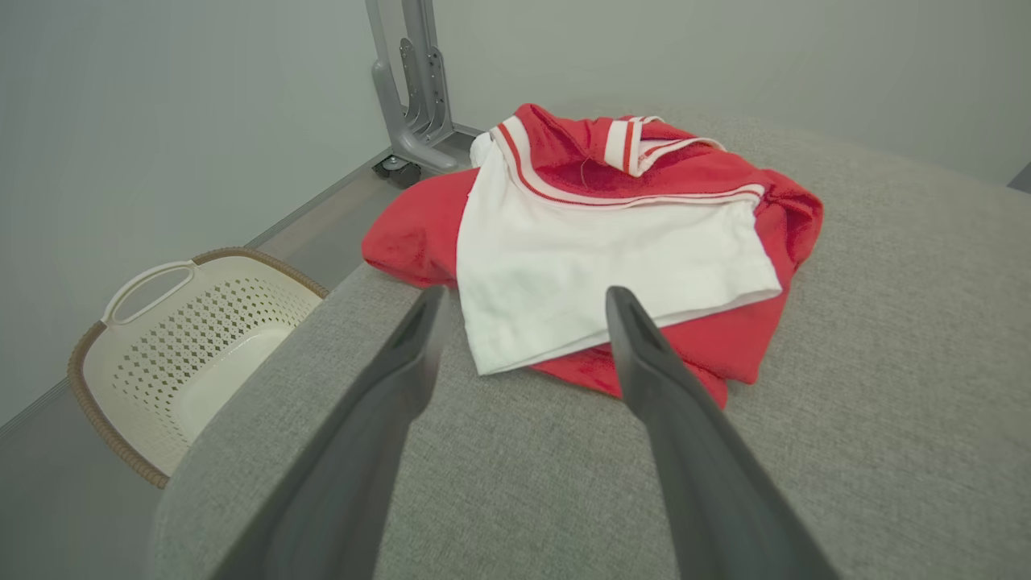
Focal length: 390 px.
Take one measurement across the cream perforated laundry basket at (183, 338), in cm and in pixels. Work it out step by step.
Actual size ~ 25.0 cm
Opposite edges: (101, 434), (257, 252)
Size in pixels = sqrt((257 - 101)**2 + (434 - 252)**2) = 240 px
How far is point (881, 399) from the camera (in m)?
0.159
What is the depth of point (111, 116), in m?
0.426
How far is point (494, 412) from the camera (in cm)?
16.7
